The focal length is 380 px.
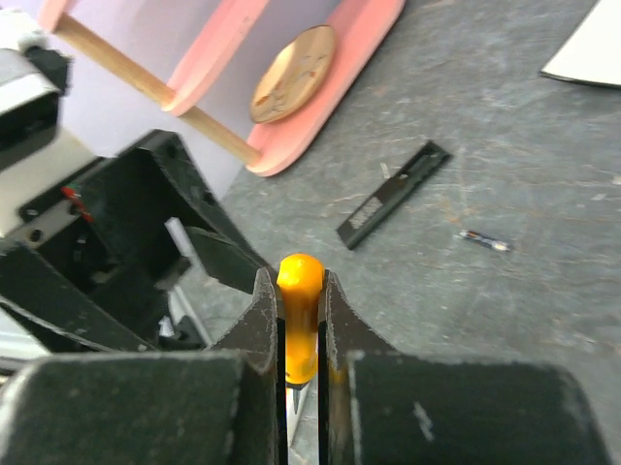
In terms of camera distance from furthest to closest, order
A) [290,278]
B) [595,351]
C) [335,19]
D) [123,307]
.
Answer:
[335,19] → [595,351] → [123,307] → [290,278]

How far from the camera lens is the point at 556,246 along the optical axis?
0.963 ft

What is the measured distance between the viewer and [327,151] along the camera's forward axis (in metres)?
0.563

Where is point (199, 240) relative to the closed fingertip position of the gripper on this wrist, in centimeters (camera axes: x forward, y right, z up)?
(7.7, -6.3, 1.4)

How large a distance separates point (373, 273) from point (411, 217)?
0.239 ft

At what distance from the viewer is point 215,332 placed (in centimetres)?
56.1

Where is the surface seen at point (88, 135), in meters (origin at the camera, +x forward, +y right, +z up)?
(0.649, -0.380, 0.169)

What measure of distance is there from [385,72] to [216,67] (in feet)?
0.786

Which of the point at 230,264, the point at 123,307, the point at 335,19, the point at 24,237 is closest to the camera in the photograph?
the point at 24,237

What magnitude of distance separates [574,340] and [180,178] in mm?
280

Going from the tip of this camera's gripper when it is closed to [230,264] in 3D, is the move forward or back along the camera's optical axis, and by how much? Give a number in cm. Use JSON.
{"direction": "forward", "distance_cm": 7.8}

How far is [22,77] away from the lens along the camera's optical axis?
0.139m

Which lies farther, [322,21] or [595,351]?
[322,21]

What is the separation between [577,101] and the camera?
1.090 feet

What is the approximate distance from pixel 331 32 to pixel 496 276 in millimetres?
474

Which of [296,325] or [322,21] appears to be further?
[322,21]

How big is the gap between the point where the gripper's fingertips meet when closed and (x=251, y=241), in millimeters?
458

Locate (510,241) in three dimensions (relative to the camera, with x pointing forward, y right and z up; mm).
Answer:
(320, 172, -7)

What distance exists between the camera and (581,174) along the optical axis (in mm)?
303

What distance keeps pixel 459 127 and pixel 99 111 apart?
1.912ft

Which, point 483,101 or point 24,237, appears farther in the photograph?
point 483,101

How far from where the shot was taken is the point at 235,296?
0.567 m

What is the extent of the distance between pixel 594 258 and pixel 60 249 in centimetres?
33.9

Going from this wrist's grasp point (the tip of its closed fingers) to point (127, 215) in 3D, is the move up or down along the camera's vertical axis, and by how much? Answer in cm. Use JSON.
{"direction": "up", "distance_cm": 2.7}

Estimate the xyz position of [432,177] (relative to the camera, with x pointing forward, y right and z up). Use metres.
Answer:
(0.407, 0.133, 0.060)

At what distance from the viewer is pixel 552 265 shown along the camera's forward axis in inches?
11.42

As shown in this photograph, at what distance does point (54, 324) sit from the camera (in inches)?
6.00
